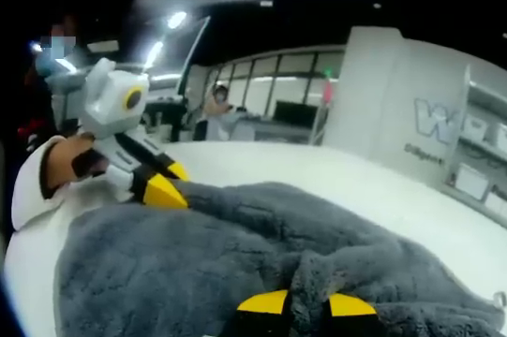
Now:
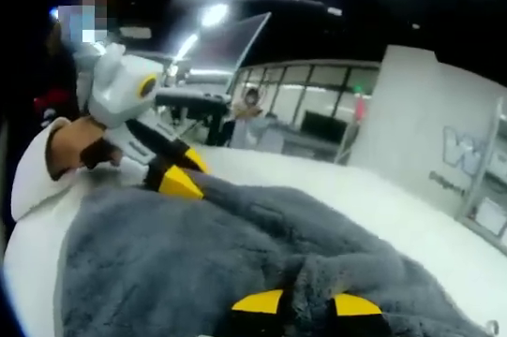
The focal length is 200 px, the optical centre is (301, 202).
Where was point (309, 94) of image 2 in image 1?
[279, 83]
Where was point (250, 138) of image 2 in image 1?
[222, 133]
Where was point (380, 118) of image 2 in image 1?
[349, 98]
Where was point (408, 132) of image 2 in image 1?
[378, 109]
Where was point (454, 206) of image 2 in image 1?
[432, 175]
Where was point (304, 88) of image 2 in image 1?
[273, 79]
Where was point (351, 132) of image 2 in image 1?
[322, 115]
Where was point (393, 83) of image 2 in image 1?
[358, 63]
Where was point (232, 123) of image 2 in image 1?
[205, 122]
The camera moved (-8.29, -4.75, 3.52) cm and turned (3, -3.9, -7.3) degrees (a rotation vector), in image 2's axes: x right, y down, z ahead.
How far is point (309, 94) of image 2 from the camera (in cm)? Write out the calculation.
Same point in image 1: (279, 83)
Lens distortion: too large to triangulate
Estimated depth ≈ 390.8 cm
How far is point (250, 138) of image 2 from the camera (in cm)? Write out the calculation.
Same point in image 1: (222, 133)
Lens distortion: too large to triangulate
Estimated depth ≈ 229.9 cm
